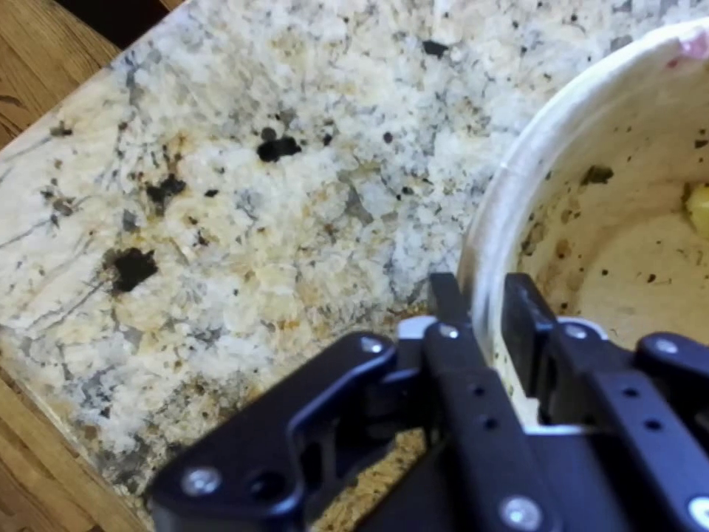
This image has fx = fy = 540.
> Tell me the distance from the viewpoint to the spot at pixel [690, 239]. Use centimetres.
It's 21.2 centimetres away.
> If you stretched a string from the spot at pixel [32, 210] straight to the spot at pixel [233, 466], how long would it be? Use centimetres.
Around 19.2 centimetres, point to point.
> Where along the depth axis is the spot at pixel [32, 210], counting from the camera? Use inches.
Somewhere near 9.1 inches.
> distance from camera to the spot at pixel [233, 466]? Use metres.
The camera is 0.086 metres from the spot at pixel [233, 466].
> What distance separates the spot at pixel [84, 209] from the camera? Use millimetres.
Maybe 231 millimetres.
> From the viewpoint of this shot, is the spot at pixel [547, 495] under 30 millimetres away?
No.
